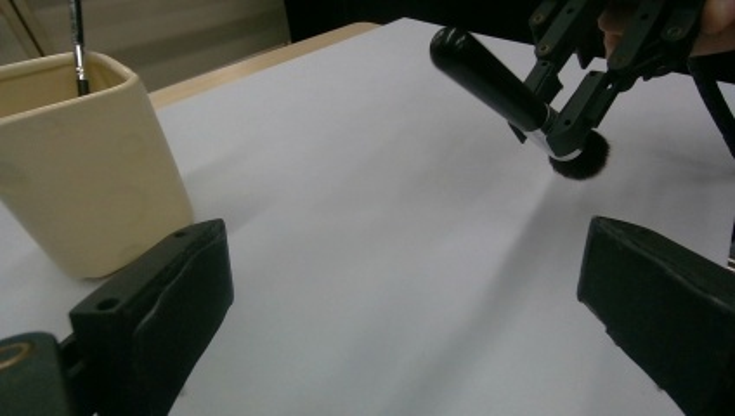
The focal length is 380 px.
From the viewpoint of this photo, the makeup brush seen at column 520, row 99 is 164 mm away.
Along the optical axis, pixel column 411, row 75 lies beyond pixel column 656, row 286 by 404 mm.
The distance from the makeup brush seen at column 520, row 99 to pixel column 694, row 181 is 249 mm.
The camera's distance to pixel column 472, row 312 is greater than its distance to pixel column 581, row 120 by 33 mm.
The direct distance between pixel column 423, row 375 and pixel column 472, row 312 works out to 48 mm.
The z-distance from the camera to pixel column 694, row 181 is 308 mm.
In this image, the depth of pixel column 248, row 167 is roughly 325 mm.
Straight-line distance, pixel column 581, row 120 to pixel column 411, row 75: 322 mm.
